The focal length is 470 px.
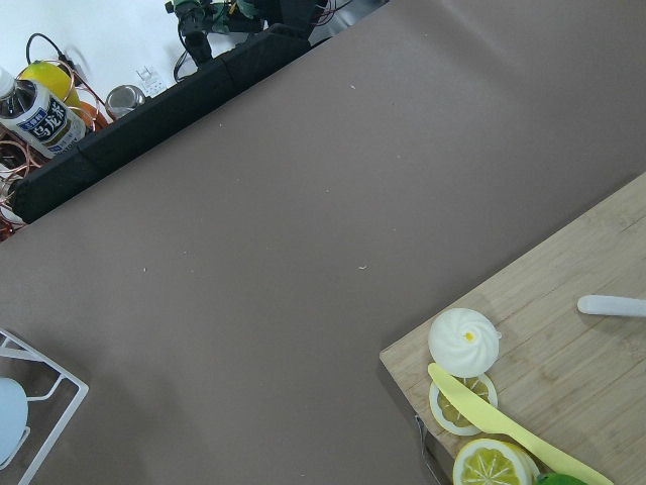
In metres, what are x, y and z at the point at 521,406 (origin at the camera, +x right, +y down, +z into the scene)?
(0.170, 0.139, 0.404)

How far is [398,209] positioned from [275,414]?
0.24 meters

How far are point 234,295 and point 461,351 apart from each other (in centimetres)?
23.0

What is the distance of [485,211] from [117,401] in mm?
414

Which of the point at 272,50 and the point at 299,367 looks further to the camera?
the point at 272,50

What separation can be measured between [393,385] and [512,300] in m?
0.14

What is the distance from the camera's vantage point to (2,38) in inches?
29.42

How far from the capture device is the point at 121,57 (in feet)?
2.32

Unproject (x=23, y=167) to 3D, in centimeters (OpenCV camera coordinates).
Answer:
(-37.7, -9.8, 58.9)

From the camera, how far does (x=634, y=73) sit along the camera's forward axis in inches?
20.18

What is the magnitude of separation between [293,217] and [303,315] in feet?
0.35

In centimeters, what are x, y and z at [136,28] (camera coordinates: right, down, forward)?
(-28.9, -33.4, 72.4)

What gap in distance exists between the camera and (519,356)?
418mm

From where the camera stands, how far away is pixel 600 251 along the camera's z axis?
44.0 cm

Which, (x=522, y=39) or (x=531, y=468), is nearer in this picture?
(x=531, y=468)

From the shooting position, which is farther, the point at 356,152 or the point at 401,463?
the point at 356,152

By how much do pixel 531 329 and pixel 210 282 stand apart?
316mm

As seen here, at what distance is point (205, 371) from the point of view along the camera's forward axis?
0.46 meters

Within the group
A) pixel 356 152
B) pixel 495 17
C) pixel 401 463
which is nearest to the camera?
pixel 401 463

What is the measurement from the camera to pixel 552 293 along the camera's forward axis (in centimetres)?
43.3

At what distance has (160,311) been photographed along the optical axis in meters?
0.49

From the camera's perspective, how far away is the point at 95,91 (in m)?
0.70

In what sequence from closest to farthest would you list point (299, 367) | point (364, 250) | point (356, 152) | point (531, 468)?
1. point (531, 468)
2. point (299, 367)
3. point (364, 250)
4. point (356, 152)
